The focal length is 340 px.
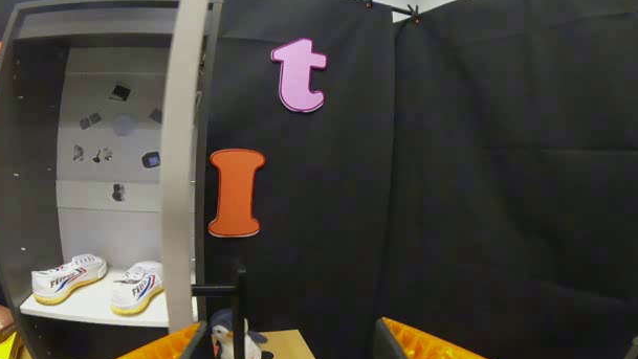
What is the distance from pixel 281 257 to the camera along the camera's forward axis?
3.407 feet

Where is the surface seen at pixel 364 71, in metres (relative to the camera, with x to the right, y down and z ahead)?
(0.150, -0.403, 1.064)

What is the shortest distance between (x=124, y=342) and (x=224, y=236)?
0.456 meters

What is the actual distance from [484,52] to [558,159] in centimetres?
41.1

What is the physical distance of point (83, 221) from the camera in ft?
2.145

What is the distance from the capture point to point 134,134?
69.7 cm

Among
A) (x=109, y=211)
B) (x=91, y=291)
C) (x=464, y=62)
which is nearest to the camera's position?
(x=91, y=291)

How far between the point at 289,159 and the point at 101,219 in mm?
561

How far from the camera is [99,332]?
0.614m

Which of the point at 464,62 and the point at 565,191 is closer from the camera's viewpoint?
the point at 565,191

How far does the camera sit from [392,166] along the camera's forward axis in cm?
117.1

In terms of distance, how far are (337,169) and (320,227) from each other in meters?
0.218

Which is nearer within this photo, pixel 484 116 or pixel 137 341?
pixel 137 341

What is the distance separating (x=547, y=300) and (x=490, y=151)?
0.461 metres

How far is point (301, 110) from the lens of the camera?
3.299 feet

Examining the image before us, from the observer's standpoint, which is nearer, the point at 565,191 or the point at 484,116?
the point at 565,191

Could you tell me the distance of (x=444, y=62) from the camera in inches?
38.45

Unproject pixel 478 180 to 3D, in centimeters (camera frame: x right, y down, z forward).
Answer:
(43.1, 0.2, 86.1)

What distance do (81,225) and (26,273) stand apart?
22.9 cm

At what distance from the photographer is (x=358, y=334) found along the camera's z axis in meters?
1.172

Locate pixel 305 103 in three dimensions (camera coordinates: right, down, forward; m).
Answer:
(-0.039, -0.264, 1.008)

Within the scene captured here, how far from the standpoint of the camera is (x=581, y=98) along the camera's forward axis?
58.3 centimetres

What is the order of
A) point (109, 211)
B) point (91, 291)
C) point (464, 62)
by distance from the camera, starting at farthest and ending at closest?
1. point (464, 62)
2. point (109, 211)
3. point (91, 291)
